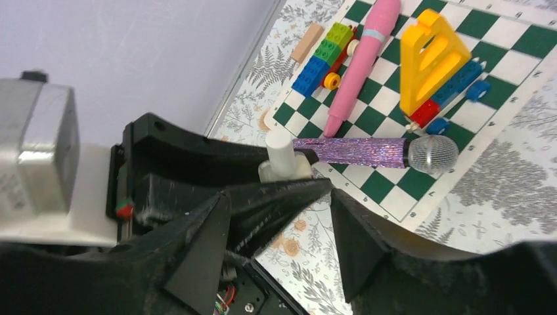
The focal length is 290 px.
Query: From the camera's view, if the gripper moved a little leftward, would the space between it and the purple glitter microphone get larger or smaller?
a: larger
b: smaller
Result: a: larger
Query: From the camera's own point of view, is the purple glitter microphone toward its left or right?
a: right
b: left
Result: a: right
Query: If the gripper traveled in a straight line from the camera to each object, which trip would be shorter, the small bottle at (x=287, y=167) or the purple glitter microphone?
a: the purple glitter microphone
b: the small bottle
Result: b: the small bottle
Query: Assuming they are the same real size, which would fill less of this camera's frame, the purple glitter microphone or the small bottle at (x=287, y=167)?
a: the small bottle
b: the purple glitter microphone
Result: b: the purple glitter microphone
